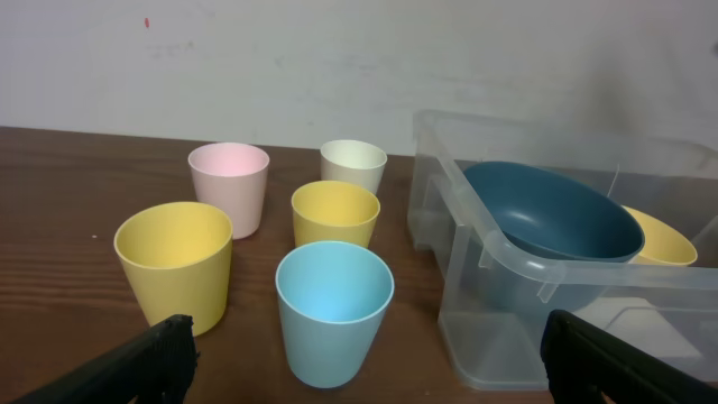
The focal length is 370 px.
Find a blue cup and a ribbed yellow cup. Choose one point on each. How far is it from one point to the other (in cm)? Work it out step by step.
Blue cup: at (334, 279), depth ~ 27.7 cm
Ribbed yellow cup: at (173, 240), depth ~ 29.3 cm
Offset in the image plane ~ 13.5 cm
Depth offset = 29.3 - 27.7 = 1.6 cm
Total distance = sqrt(offset in the image plane**2 + depth offset**2) = sqrt(13.5**2 + 1.6**2) = 13.6 cm
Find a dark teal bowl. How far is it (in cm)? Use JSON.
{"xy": [559, 220], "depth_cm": 40.0}
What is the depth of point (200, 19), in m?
0.491
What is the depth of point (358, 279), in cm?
26.9
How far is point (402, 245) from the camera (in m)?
0.418
